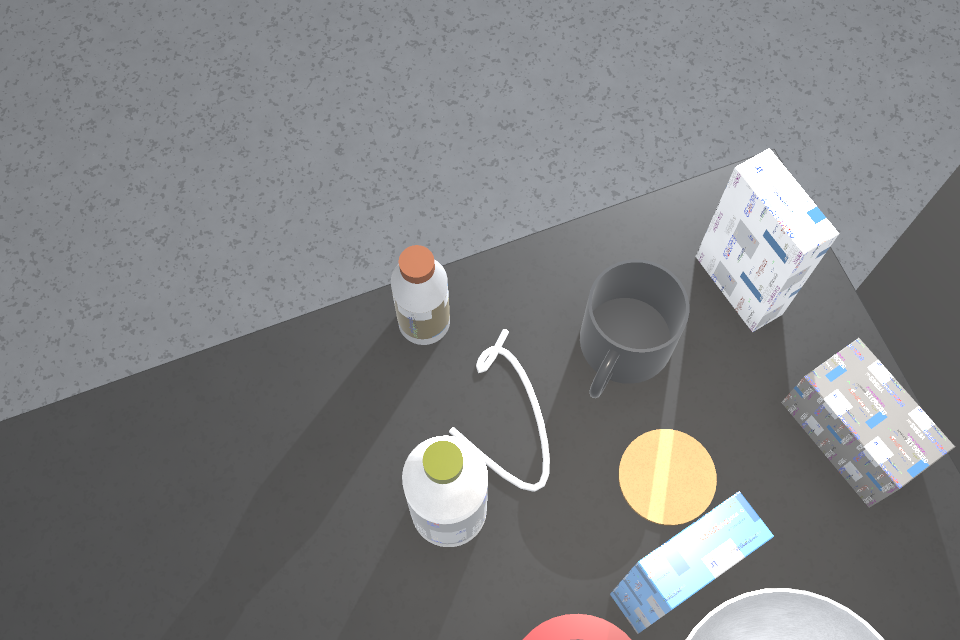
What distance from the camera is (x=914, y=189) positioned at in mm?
1944

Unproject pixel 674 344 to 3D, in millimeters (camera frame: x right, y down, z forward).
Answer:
(171, 22, 927)

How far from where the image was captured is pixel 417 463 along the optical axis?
811mm

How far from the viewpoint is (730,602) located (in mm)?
837

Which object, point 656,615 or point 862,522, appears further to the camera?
point 862,522

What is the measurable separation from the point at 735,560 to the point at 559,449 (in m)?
0.241

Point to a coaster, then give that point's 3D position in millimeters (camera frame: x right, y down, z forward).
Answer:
(667, 477), at (168, 141, 946)

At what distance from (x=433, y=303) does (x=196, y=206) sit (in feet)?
3.735

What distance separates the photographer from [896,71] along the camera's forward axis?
2041 millimetres

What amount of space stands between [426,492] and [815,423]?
368mm

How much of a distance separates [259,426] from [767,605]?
47.0 cm

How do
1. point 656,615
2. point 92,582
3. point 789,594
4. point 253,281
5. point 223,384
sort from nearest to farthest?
point 656,615, point 789,594, point 92,582, point 223,384, point 253,281

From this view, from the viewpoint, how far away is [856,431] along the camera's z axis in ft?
2.914

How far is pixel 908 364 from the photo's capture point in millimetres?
1682

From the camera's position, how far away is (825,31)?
6.811 feet

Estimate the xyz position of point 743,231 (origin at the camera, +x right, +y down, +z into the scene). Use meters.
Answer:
(0.229, -0.077, 0.916)

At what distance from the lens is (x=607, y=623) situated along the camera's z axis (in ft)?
2.808

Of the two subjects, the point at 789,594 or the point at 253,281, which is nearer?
the point at 789,594
